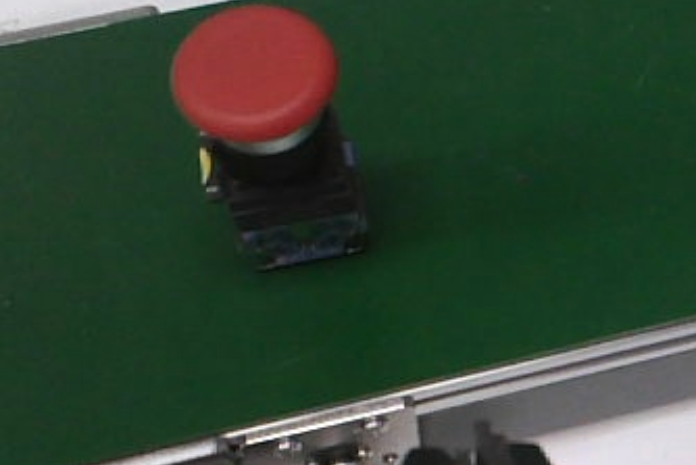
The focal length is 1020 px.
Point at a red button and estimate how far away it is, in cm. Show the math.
Position in the image: (255, 65)
Endpoints: (171, 75), (336, 75)
Apparent span = 336 - 171 = 165 px
Physical span ≈ 3.7 cm
Distance = focal length * physical span / apparent span = 1020 * 3.7 / 165 = 22.9 cm
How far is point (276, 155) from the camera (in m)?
0.242
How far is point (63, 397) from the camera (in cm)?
28.0
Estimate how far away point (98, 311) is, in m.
0.292
